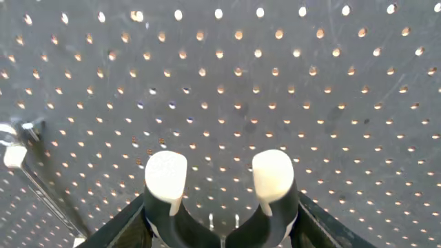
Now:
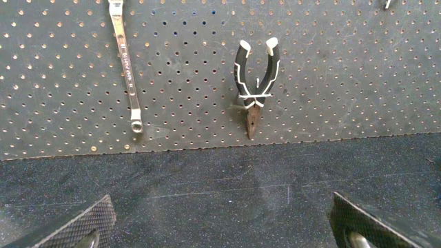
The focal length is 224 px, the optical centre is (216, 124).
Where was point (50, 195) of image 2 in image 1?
out of view
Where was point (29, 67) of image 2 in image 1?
out of view
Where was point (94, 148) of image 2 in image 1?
out of view
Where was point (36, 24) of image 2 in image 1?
out of view
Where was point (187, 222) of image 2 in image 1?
out of view
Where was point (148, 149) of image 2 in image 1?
out of view
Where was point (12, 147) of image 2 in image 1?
out of view
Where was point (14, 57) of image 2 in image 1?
out of view
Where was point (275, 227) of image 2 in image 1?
out of view
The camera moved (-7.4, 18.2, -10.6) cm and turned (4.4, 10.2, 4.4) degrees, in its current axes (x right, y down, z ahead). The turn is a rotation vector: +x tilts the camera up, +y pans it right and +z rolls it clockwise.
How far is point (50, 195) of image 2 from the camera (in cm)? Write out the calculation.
Match in image 1: out of view, so can't triangulate
Estimated depth ≈ 29.5 cm
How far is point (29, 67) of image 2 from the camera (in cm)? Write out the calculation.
Match in image 1: out of view, so can't triangulate
Estimated depth ≈ 29.5 cm
